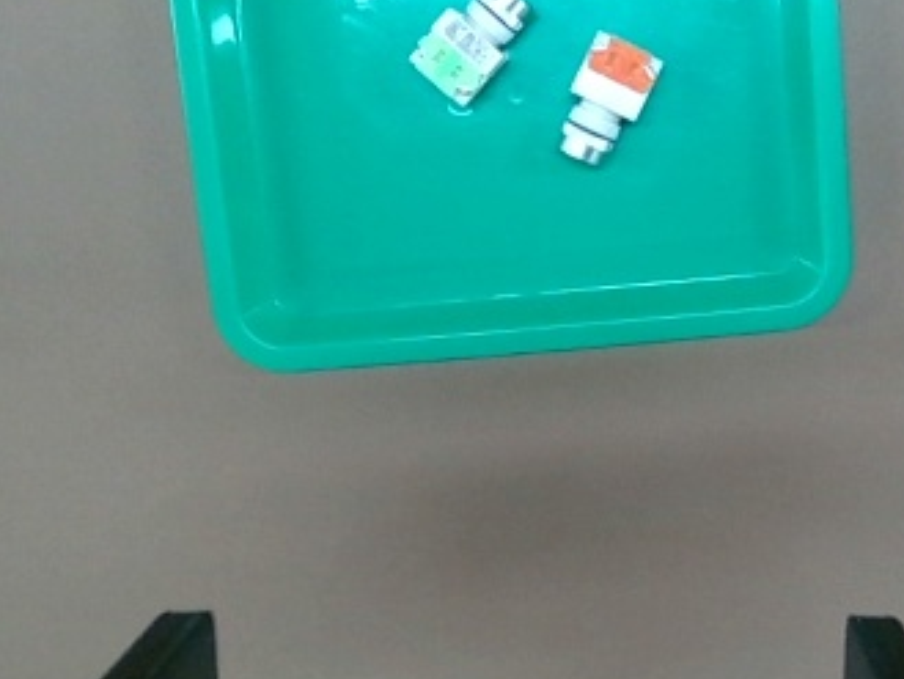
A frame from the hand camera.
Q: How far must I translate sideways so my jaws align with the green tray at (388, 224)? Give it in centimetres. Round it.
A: 11 cm left
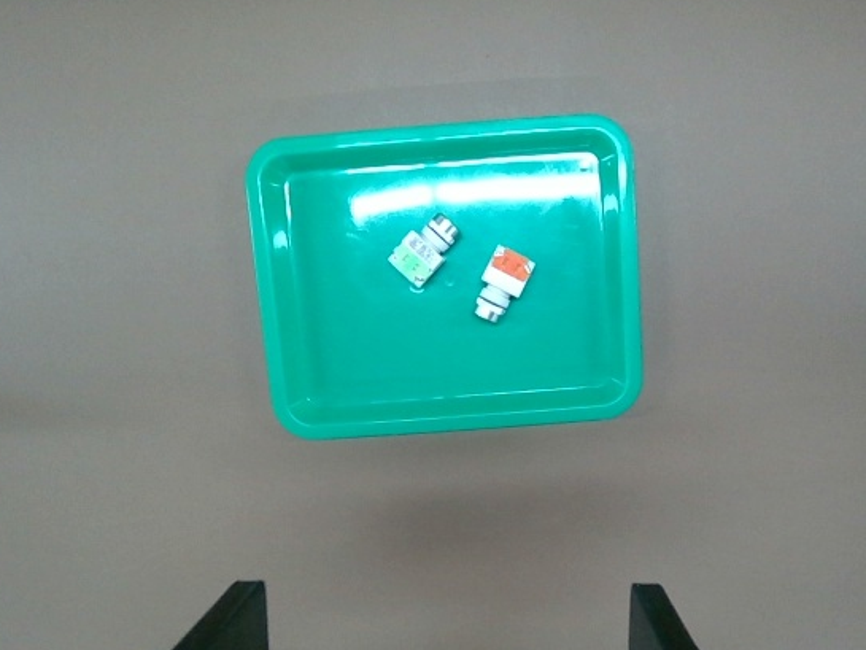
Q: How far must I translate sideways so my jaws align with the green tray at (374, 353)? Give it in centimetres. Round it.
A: 10 cm left
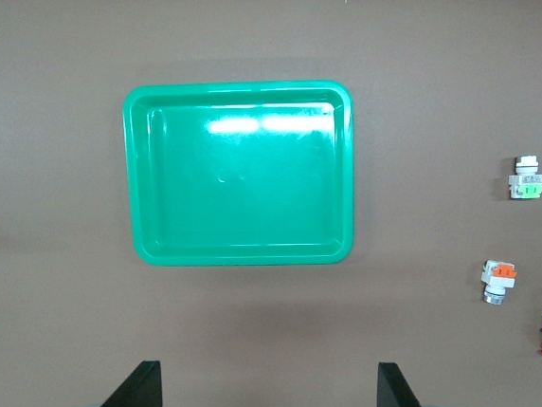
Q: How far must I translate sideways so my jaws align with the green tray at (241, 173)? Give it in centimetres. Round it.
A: 7 cm left
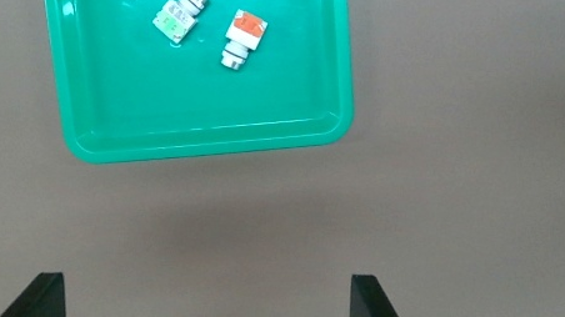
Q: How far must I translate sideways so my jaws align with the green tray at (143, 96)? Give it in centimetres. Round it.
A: 11 cm left
